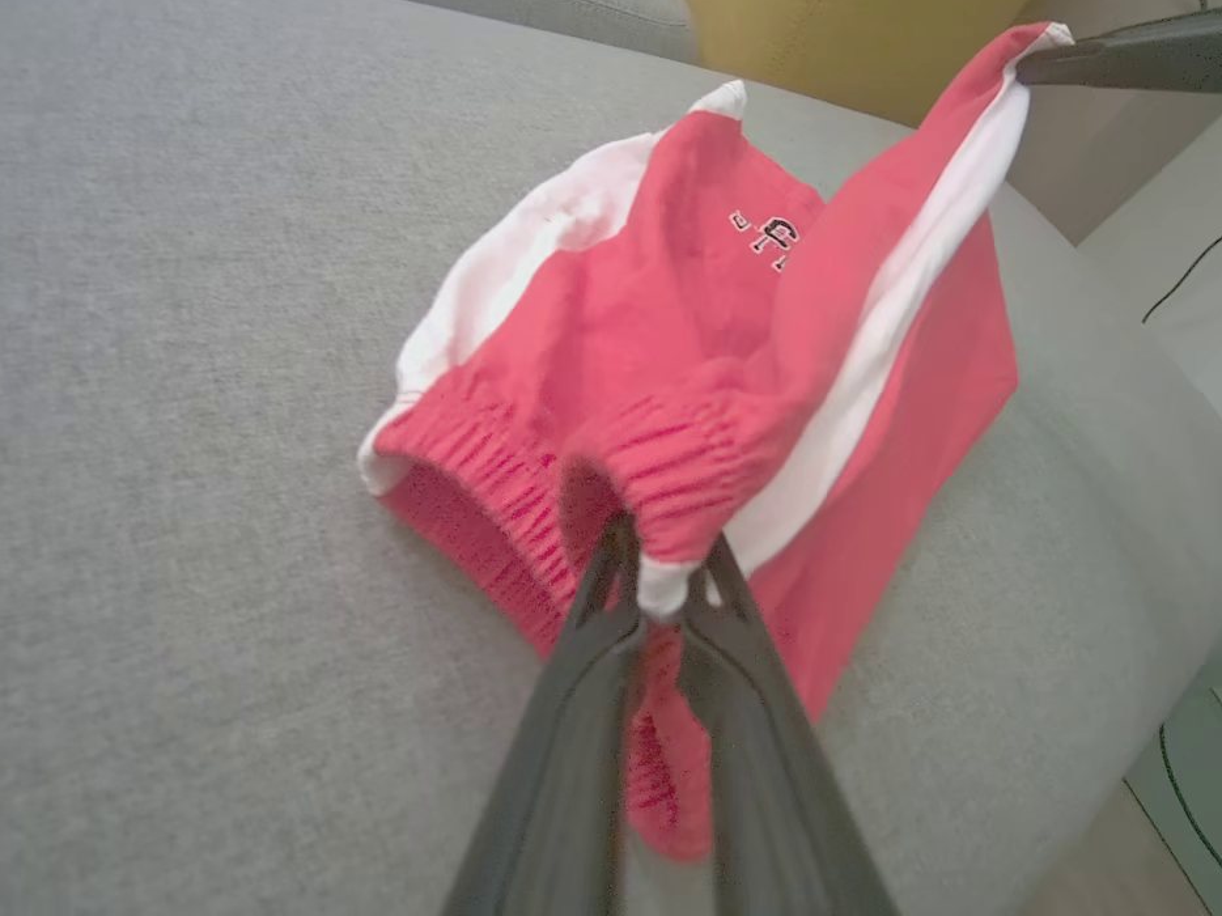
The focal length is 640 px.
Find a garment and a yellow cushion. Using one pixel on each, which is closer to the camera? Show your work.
Garment: at (667, 329), depth: about 19.2 cm
Yellow cushion: at (860, 41), depth: about 62.1 cm
Comparison: 19.2 < 62.1
Closer to the camera: garment
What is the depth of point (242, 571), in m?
0.136
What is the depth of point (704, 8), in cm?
64.6
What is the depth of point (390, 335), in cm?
18.2
